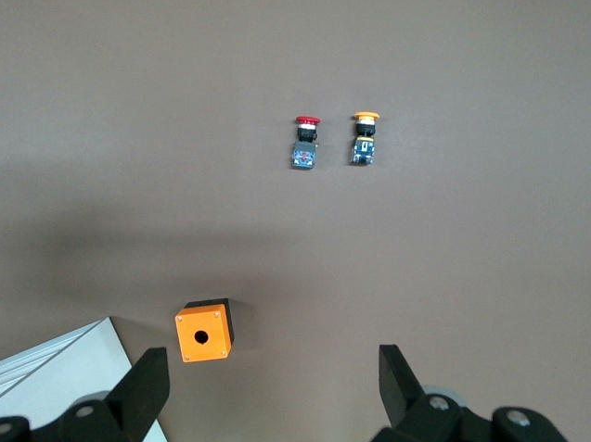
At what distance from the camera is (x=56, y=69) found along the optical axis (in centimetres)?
57.1

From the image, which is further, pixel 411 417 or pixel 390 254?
pixel 390 254

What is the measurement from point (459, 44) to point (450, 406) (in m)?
0.599

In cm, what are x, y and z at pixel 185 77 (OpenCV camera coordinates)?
(-17.5, -22.9, 56.9)

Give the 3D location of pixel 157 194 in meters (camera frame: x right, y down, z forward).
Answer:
(-0.228, -0.044, 0.593)

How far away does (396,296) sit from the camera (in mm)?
606

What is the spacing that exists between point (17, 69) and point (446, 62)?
68.2 centimetres

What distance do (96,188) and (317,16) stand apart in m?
0.451

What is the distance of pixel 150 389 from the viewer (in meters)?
0.132

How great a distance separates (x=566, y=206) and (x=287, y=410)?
588mm

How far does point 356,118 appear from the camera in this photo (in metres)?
0.572

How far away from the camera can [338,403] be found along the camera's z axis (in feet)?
2.078

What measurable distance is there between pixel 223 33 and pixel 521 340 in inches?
28.04

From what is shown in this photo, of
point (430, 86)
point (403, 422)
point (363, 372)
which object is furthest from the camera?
point (363, 372)

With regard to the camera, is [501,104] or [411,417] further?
[501,104]

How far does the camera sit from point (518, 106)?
565mm

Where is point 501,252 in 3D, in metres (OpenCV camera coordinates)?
(0.344, 0.053, 0.594)

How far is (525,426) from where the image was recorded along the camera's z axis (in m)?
0.091

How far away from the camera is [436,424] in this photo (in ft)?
0.311

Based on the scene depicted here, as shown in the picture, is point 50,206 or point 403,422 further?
point 50,206

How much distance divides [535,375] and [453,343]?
15.9 centimetres

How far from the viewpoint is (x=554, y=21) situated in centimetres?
54.8

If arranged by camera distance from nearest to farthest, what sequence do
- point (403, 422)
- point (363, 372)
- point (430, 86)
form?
point (403, 422) < point (430, 86) < point (363, 372)
